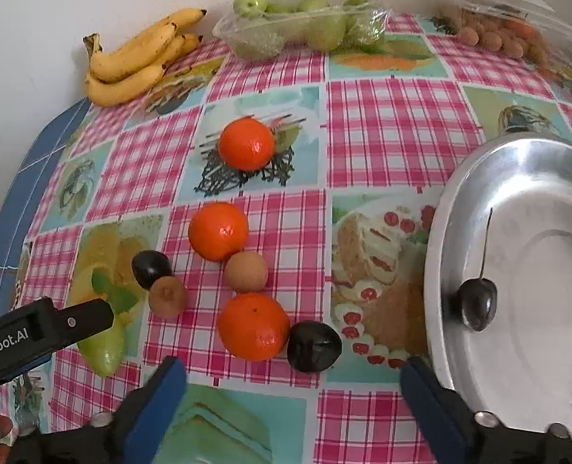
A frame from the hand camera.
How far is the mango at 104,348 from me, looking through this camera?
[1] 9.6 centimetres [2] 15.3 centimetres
2
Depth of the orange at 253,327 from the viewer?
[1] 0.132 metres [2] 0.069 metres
1
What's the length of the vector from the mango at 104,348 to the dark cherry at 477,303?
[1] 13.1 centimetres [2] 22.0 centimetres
2
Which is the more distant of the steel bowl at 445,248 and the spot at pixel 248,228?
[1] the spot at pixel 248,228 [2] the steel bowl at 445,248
1
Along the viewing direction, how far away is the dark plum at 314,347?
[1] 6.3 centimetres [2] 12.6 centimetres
2
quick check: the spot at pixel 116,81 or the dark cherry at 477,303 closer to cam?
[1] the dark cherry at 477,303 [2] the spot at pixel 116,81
1
